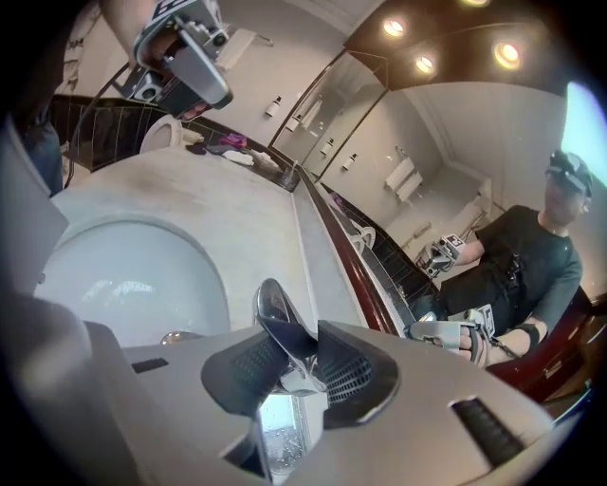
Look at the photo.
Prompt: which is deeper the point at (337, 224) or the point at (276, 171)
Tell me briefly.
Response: The farther one is the point at (276, 171).

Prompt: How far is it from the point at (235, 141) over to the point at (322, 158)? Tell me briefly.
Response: About 74.0 cm apart.

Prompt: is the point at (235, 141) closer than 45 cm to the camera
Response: Nope.

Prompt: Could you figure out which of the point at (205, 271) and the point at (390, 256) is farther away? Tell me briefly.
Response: the point at (390, 256)

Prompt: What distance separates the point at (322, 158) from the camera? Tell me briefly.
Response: 117.4 cm, roughly.

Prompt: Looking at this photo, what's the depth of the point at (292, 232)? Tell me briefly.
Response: About 45.6 cm.

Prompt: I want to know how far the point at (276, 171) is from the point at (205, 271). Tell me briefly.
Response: They're about 86.4 cm apart.

